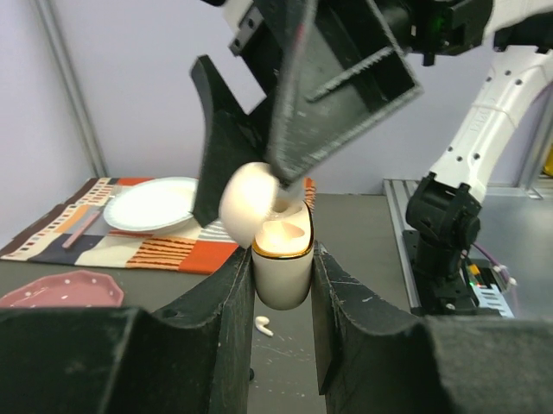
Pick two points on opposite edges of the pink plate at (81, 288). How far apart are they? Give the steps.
Actual size ≈ 15.4 cm
Edges: (17, 289), (119, 288)
Size in the image = sqrt((119 - 17)^2 + (289 - 288)^2) = 102 px
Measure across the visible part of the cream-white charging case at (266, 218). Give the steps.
Actual size ≈ 5.4 cm
Edges: (241, 166), (305, 296)
Size in the image = sqrt((305 - 241)^2 + (296 - 166)^2) = 145 px
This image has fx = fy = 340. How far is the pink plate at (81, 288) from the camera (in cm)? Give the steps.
Distance from the camera = focal length * actual size / size in the image = 340 * 15.4 / 102 = 51.3 cm
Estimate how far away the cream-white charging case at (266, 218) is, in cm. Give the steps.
Distance from the camera = focal length * actual size / size in the image = 340 * 5.4 / 145 = 12.7 cm
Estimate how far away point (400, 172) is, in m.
0.78
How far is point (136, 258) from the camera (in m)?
0.57
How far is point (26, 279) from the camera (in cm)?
54.2
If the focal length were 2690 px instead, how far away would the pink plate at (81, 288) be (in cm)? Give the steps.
Distance from the camera = focal length * actual size / size in the image = 2690 * 15.4 / 102 = 406.1 cm
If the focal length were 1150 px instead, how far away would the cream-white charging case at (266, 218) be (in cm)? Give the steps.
Distance from the camera = focal length * actual size / size in the image = 1150 * 5.4 / 145 = 42.8 cm
